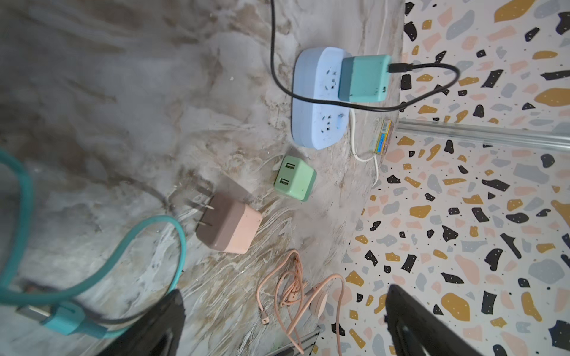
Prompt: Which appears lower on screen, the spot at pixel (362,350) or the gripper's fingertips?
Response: The spot at pixel (362,350) is lower in the shot.

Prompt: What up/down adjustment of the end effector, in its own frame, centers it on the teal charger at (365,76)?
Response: The up/down offset of the teal charger at (365,76) from the tool axis, in the tool frame, is 3.5 inches up.

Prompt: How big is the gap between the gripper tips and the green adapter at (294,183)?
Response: Measured from the fingertips, the green adapter at (294,183) is 5.3 inches away.

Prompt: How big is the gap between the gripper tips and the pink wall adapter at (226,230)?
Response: Measured from the fingertips, the pink wall adapter at (226,230) is 3.0 inches away.

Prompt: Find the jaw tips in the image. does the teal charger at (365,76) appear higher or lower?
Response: In the image, the teal charger at (365,76) appears higher than the jaw tips.

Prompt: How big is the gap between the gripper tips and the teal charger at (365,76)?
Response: Measured from the fingertips, the teal charger at (365,76) is 8.2 inches away.

